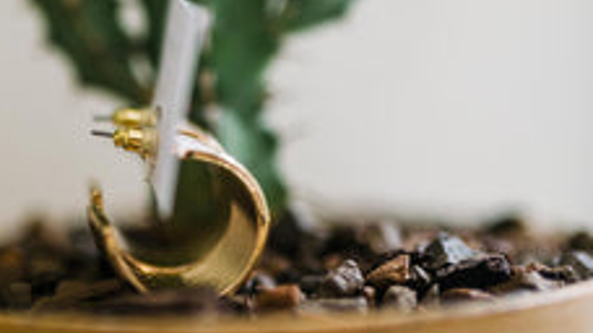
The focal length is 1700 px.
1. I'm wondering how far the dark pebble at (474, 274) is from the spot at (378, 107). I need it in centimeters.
11
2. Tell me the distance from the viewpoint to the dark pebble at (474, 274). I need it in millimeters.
187
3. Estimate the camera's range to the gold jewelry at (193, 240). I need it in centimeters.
22
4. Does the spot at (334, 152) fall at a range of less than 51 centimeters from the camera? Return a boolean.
True
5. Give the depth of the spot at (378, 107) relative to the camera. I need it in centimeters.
30
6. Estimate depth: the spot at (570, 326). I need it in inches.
7
